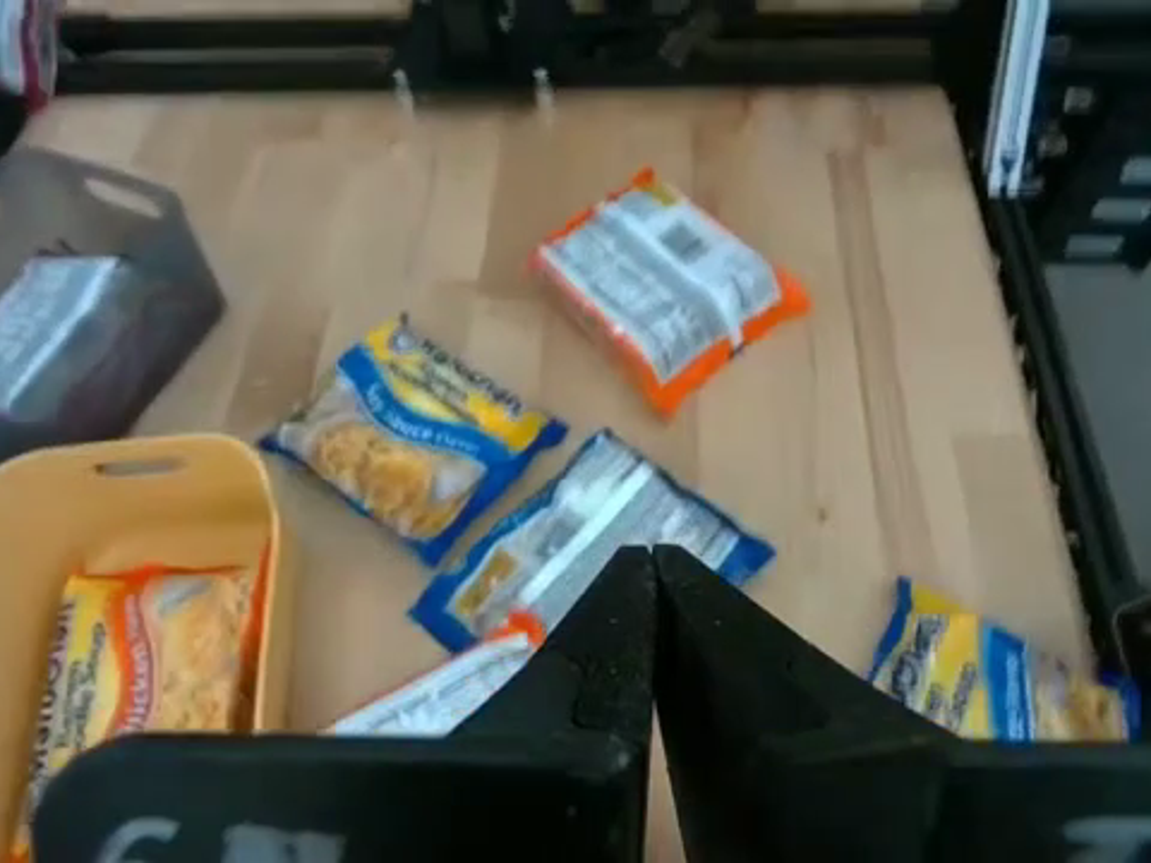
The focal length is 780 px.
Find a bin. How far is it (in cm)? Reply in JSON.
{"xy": [104, 507], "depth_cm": 39.2}
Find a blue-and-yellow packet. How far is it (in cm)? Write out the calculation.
Pixel: (418, 439)
Endpoints: (361, 511), (463, 366)
Size in the image = √((463 - 361)² + (511 - 366)²) = 177 px
Real size ≈ 10.0 cm
Distance from the camera = focal length · real size / size in the image = 780 · 10.0 / 177 = 44.1 cm
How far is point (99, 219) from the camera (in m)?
0.504
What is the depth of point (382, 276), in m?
0.520
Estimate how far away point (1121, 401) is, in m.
1.316
